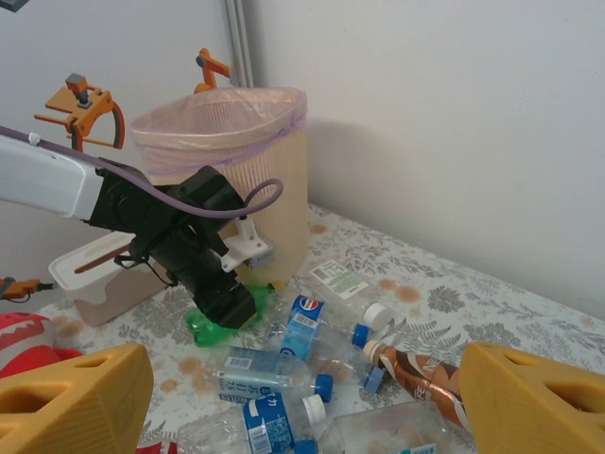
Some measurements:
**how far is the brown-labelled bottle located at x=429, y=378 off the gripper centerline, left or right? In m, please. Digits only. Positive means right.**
+0.146

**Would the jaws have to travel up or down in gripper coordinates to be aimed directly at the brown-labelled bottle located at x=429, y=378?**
down

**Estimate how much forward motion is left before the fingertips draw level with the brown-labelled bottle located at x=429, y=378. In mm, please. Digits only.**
239

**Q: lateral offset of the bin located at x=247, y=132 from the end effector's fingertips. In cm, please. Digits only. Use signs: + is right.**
-7.3

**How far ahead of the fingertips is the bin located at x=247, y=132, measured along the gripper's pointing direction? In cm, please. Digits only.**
41.1

